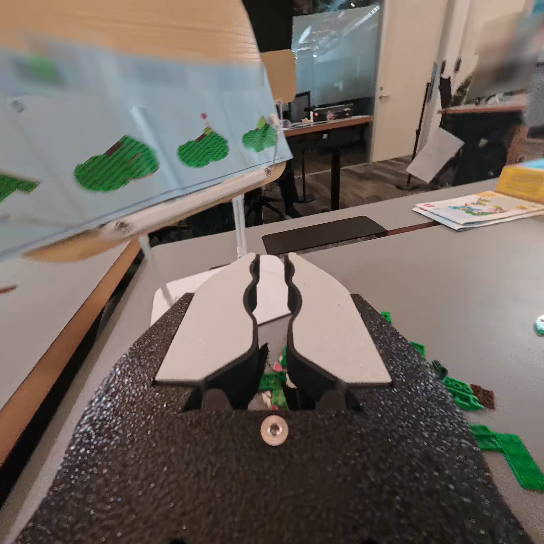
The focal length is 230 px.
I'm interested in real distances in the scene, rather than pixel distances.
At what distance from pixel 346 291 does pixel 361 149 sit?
14.791 feet

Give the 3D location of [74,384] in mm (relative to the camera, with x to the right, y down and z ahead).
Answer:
(-229, 131, 266)

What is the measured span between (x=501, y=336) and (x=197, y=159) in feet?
1.265

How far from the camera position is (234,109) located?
0.284 meters

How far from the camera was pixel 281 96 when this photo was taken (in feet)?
4.464

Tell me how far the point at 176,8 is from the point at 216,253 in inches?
13.50

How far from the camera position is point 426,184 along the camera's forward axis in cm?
273.2

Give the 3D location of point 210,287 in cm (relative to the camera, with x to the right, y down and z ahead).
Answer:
(-2.7, 0.7, 9.8)

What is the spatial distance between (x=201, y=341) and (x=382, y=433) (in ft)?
0.179

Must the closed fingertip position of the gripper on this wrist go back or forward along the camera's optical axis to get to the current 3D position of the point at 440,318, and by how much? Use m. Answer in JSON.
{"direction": "forward", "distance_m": 0.134}

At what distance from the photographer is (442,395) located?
0.060 meters

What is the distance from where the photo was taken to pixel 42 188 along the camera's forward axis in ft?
0.560

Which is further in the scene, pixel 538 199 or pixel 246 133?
pixel 538 199

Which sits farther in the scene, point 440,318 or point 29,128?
point 440,318

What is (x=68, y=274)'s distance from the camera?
0.397 meters

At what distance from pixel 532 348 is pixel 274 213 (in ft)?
8.078

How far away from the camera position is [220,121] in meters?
0.271

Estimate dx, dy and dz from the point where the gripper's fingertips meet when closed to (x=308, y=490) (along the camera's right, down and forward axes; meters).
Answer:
(0.006, 0.049, -0.102)

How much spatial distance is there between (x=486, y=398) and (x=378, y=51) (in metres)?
4.378

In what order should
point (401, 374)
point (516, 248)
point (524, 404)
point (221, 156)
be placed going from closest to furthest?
1. point (401, 374)
2. point (524, 404)
3. point (221, 156)
4. point (516, 248)

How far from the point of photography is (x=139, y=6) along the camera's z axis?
213 millimetres

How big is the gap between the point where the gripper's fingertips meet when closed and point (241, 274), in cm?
4.2

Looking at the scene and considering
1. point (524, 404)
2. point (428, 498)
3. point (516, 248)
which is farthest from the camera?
point (516, 248)

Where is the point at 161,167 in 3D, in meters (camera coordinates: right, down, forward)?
(-0.105, -0.100, 0.218)

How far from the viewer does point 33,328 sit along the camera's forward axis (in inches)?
11.26

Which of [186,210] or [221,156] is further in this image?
[221,156]

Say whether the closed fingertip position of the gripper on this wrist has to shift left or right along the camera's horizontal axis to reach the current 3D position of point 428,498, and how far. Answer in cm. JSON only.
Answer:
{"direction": "right", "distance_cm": 2.8}
